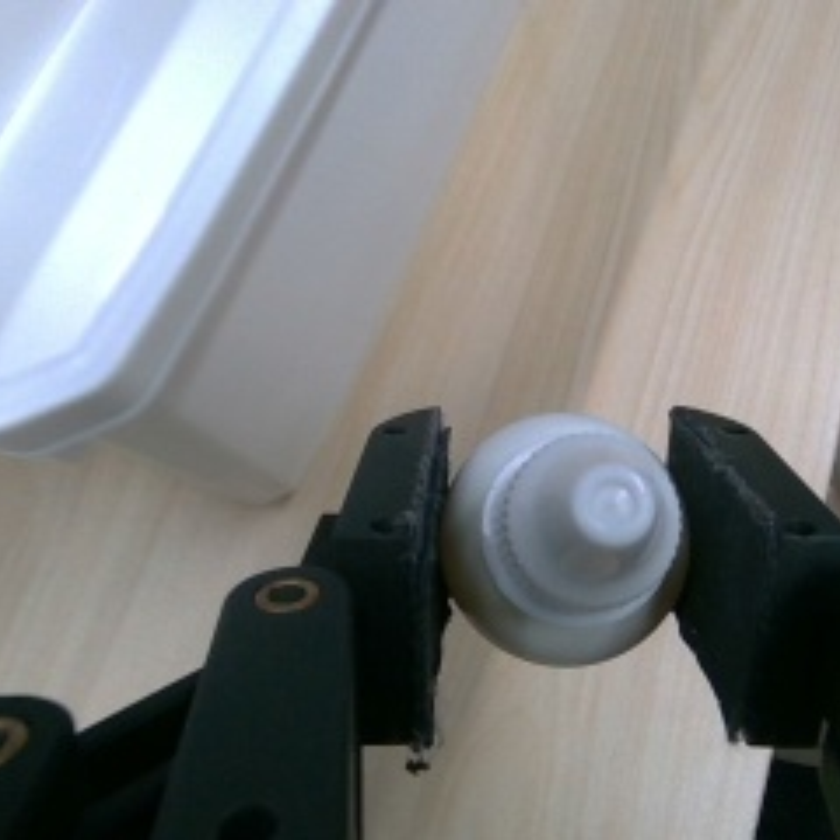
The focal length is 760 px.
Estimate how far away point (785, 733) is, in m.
0.080
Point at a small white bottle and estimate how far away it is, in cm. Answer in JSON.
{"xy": [561, 540], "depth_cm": 8.1}
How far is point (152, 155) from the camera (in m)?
0.269
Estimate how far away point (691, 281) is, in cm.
24.9
